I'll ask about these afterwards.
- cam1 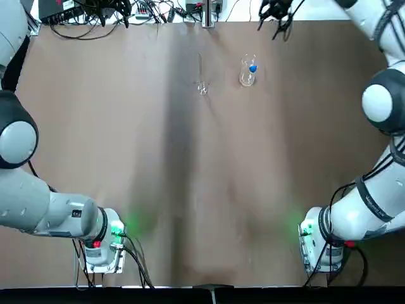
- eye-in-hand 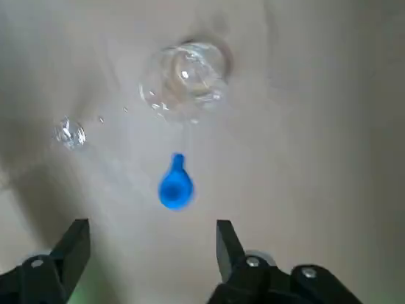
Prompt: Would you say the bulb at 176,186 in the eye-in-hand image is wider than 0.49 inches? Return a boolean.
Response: True

